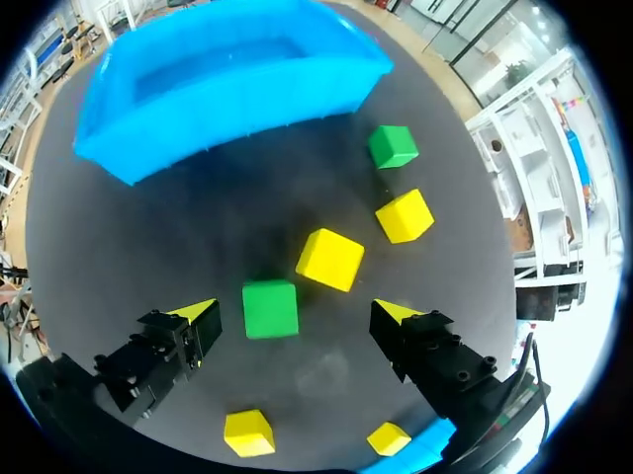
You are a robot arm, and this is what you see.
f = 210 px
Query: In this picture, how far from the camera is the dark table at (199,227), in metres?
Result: 0.131 m
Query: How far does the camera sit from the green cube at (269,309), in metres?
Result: 0.103 m
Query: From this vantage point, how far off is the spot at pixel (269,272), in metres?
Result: 0.134 m
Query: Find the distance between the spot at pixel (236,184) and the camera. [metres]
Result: 0.140 m
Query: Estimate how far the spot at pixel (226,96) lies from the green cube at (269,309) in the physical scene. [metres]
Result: 0.122 m
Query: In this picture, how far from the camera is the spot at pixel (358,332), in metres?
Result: 0.136 m
